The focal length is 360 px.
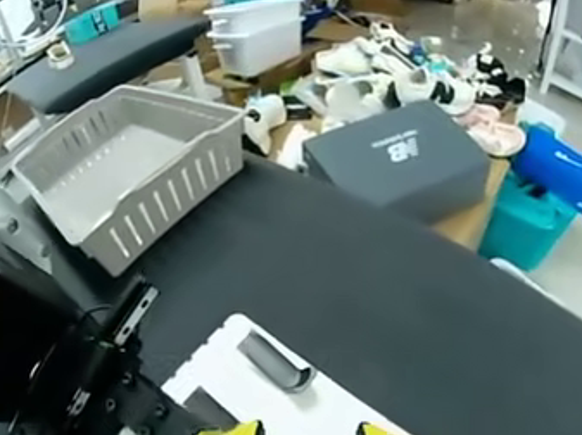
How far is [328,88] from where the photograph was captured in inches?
38.19

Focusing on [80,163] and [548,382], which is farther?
[80,163]

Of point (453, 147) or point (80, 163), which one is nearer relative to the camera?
point (80, 163)

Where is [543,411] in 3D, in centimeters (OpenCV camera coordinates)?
(20.5, 14.7, 21.1)

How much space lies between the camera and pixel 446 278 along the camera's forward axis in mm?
316

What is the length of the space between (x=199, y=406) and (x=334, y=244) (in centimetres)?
20.3

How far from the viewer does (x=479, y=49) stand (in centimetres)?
282.3

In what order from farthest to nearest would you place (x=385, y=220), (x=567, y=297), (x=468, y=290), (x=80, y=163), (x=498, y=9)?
(x=498, y=9) > (x=567, y=297) > (x=80, y=163) > (x=385, y=220) > (x=468, y=290)

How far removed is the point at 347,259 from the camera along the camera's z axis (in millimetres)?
345

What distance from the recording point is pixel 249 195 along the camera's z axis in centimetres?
43.1

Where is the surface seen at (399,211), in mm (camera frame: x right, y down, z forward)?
(187, -14, 613)

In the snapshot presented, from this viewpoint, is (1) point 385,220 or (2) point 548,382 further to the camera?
(1) point 385,220

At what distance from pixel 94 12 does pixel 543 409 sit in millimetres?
2279

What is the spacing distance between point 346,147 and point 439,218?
9.15 inches

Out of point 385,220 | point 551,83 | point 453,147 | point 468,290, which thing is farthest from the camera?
point 551,83

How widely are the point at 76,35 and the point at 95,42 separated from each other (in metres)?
0.284

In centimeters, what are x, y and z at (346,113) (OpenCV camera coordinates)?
(13.1, -26.0, 86.5)

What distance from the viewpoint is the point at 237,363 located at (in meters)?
0.274

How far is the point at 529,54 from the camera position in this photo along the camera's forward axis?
279.5 cm

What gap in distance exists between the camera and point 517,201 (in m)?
1.004

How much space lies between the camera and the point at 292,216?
0.396 metres

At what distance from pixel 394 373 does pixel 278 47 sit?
167.4 cm

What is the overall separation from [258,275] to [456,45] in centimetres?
337.5
